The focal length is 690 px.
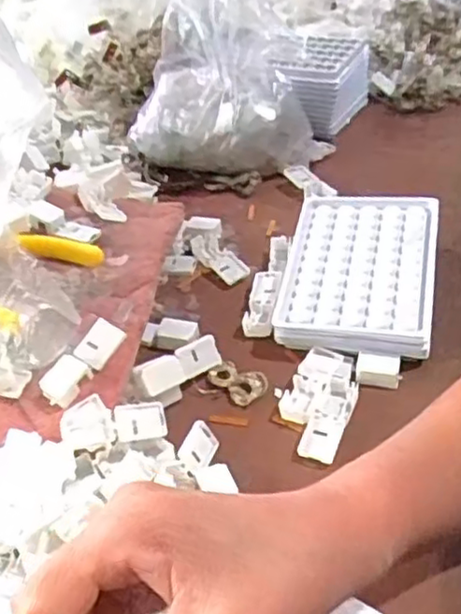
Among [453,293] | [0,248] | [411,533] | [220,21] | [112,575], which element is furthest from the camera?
[220,21]

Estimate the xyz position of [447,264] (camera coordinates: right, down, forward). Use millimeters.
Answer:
(154, -30, 488)

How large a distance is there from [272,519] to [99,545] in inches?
2.27

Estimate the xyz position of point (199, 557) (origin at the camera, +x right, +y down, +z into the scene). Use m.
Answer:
(-0.009, 0.077, 0.211)

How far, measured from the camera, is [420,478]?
26.7 cm

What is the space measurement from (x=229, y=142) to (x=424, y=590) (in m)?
0.382

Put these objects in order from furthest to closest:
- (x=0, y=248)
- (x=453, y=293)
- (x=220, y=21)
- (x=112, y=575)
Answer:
1. (x=220, y=21)
2. (x=453, y=293)
3. (x=0, y=248)
4. (x=112, y=575)

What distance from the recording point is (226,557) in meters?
0.212

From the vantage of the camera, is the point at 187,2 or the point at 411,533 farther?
the point at 187,2

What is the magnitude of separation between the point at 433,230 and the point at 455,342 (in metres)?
0.087

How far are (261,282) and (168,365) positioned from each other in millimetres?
110

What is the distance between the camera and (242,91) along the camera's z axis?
0.580m

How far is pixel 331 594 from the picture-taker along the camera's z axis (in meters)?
0.218

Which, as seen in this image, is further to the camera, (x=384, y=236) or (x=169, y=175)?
(x=169, y=175)

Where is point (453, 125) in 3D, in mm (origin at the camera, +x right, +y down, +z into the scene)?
(211, -172, 654)

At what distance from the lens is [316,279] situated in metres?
0.453

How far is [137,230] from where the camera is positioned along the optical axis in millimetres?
493

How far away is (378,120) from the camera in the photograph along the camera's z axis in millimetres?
676

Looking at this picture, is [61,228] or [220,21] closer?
[61,228]

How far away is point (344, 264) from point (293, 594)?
0.920 feet

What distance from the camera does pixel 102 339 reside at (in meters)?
0.398

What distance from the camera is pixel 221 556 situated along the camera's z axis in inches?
8.32

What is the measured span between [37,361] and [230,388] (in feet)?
0.373
